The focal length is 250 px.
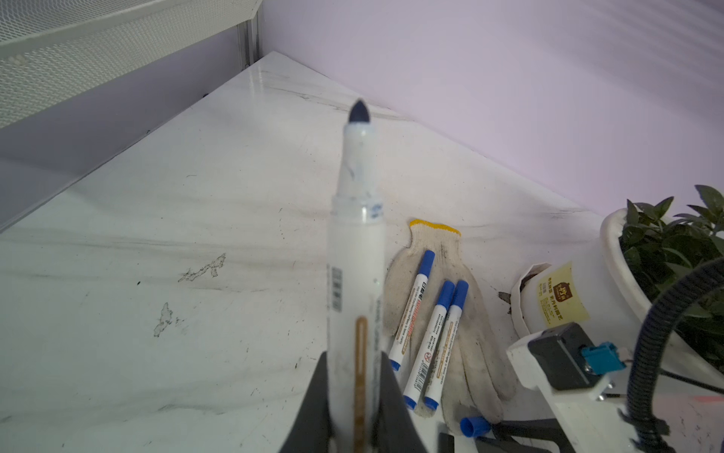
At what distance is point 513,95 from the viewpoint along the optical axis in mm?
414

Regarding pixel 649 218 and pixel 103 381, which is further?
pixel 649 218

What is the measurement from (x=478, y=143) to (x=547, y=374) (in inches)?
16.00

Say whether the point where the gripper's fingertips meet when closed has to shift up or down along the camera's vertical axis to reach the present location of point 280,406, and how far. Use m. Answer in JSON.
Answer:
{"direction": "down", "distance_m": 0.099}

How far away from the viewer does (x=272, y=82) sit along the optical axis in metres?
0.46

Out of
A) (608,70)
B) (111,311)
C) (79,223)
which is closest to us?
(111,311)

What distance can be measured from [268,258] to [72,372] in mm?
170

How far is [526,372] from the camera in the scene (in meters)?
0.19

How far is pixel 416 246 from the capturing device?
0.34m

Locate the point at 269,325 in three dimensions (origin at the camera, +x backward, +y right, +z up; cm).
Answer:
(-25.4, -8.5, -9.5)

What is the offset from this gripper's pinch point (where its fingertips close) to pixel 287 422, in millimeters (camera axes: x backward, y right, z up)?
(-125, -57, -109)

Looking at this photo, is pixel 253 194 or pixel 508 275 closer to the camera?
pixel 253 194

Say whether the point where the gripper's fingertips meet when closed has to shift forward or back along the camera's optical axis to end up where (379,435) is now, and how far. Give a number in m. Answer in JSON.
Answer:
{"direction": "back", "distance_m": 0.036}

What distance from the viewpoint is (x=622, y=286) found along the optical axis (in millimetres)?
206

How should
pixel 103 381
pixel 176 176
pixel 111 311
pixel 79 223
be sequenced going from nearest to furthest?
pixel 103 381
pixel 111 311
pixel 79 223
pixel 176 176

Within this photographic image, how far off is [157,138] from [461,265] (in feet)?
1.42

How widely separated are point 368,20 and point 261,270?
40.8 centimetres

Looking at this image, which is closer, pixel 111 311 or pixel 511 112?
pixel 111 311

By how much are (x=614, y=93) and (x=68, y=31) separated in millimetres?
585

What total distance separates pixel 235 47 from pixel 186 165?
28.2cm

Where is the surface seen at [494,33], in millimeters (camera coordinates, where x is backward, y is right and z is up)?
(-373, 205, 260)

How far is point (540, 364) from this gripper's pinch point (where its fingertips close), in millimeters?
161

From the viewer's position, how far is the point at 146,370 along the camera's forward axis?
0.701 ft

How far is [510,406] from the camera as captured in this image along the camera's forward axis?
0.27 meters

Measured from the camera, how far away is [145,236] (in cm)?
26.9

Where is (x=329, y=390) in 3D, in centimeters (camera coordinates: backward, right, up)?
(-5.9, -0.6, -3.6)

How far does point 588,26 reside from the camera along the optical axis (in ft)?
1.09
